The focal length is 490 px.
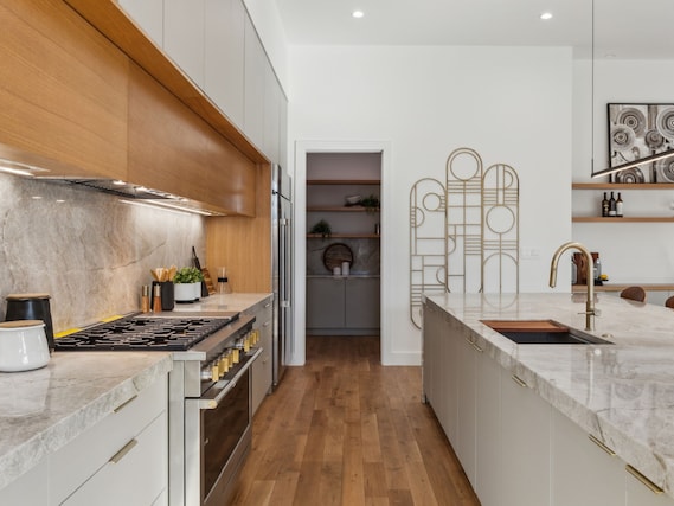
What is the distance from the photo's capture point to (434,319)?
3.34 m

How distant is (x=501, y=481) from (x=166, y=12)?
7.03 feet

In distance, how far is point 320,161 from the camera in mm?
6986

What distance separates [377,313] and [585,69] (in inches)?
152

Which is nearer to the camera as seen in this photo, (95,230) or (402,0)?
(95,230)

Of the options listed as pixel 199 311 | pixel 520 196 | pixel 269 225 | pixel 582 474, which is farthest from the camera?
pixel 520 196

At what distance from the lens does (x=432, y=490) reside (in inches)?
94.9

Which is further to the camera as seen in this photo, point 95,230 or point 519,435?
point 95,230

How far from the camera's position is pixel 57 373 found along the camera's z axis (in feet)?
4.62

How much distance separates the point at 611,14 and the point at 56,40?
181 inches

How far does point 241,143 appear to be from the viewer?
3307mm

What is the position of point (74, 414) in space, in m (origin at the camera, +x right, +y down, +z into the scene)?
(-0.57, 0.35, 1.07)

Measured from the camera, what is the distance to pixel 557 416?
1.32m

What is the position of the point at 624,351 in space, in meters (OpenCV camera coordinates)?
(0.99, 0.34, 1.64)

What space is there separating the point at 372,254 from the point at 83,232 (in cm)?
509

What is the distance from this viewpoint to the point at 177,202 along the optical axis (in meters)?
2.75

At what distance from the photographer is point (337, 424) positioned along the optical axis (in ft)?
10.9

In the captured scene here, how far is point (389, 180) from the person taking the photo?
16.6ft

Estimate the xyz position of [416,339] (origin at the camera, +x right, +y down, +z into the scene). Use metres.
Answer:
(0.83, 0.90, 5.08)

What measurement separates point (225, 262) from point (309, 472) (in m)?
1.89

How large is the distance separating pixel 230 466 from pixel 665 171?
5485 mm

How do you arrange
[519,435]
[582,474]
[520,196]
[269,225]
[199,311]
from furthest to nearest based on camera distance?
[520,196], [269,225], [199,311], [519,435], [582,474]

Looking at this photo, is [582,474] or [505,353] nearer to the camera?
[582,474]
